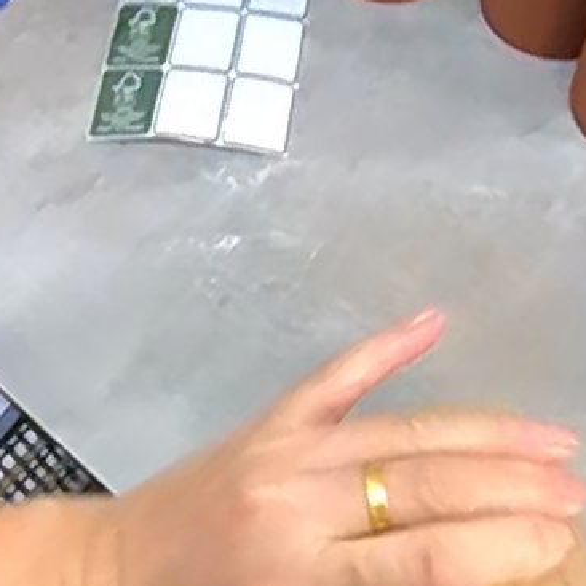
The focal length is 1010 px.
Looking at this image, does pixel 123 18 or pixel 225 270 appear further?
pixel 123 18

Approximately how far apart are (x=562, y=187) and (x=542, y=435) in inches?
8.35

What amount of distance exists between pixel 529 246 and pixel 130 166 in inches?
7.79

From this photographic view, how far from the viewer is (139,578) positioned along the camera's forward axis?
29.5 centimetres

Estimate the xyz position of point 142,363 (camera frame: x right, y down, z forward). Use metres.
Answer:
(-0.067, 0.031, 0.451)

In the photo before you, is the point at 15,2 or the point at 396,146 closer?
the point at 396,146

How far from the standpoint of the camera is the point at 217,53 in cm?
53.1

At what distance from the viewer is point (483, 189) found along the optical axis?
1.606 feet

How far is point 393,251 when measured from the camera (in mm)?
475

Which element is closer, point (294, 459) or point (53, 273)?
point (294, 459)

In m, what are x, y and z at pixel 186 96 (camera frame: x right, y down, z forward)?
(-0.054, -0.098, 0.517)

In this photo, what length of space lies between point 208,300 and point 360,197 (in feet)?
0.298

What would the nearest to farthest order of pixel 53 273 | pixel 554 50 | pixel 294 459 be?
pixel 294 459
pixel 53 273
pixel 554 50

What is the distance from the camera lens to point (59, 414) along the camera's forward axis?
440mm

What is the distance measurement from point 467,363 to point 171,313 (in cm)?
13.6

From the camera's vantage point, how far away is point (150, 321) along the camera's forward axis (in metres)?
0.461

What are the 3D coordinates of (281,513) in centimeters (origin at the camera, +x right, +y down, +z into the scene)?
(-0.3, 6.2, 28.1)

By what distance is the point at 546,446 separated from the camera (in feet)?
1.003

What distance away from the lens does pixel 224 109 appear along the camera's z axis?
1.690 ft

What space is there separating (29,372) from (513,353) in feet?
0.706

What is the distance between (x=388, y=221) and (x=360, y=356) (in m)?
0.179

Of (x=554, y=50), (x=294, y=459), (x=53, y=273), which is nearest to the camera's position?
(x=294, y=459)

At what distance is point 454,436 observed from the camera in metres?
0.299
